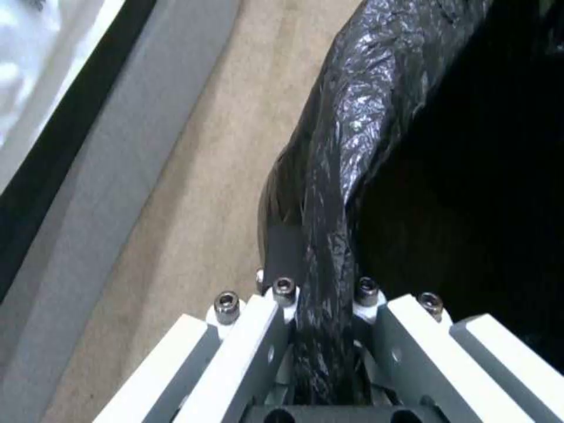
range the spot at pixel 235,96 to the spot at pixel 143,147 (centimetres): 22.7
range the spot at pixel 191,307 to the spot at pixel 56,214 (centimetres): 21.3
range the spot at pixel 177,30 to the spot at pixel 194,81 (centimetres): 9.6
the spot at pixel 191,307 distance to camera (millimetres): 477
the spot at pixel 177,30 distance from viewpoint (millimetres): 540
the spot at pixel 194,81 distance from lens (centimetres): 62.5
